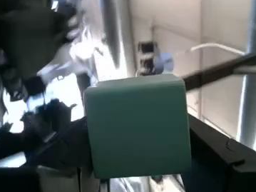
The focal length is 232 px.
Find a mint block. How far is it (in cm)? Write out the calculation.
Pixel: (137, 125)
Opposite edges: (87, 131), (188, 122)
Apparent size = sqrt((188 - 87)^2 + (131 - 122)^2) = 101 px
Physical size ≈ 3.3 cm
Distance from the camera = focal length * physical size / apparent size = 232 * 3.3 / 101 = 7.6 cm
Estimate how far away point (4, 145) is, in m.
0.472
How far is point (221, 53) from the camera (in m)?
2.247
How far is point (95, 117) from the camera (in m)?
0.077
